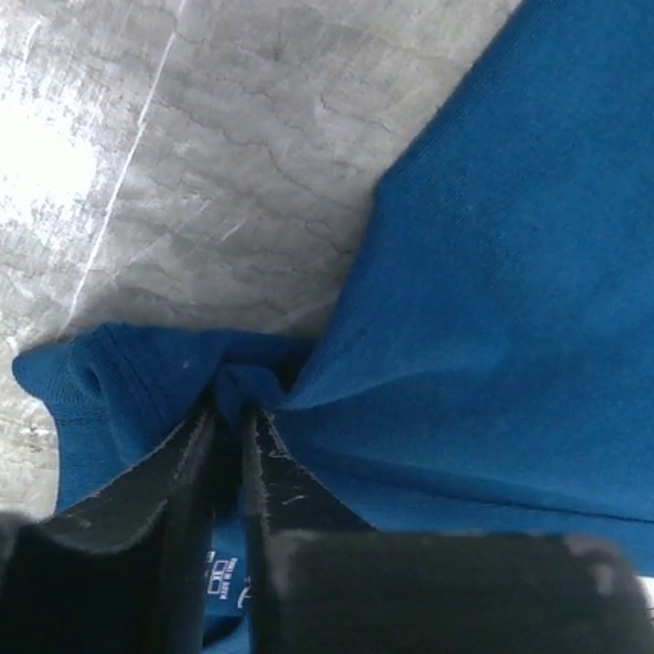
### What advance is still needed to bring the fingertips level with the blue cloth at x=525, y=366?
1.3 cm

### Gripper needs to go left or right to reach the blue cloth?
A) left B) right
B) right

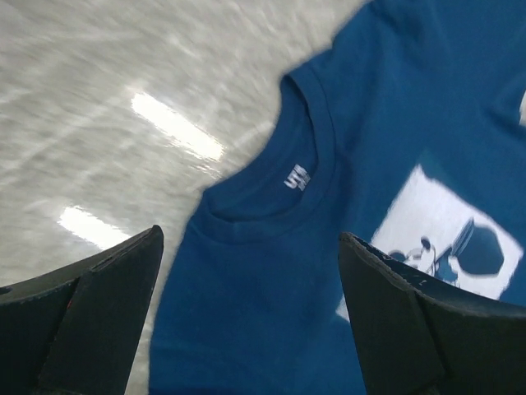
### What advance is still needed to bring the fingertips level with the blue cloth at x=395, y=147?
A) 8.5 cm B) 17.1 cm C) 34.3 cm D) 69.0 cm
B) 17.1 cm

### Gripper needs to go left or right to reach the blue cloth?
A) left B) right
B) right

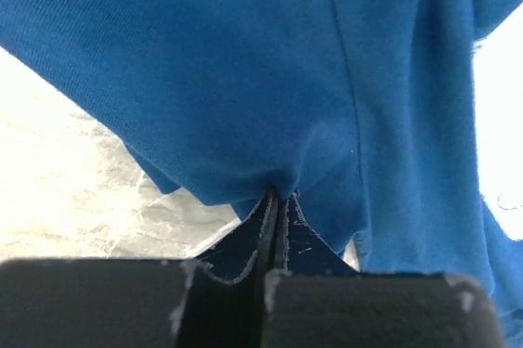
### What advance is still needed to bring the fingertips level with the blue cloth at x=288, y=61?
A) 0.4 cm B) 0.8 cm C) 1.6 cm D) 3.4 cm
D) 3.4 cm

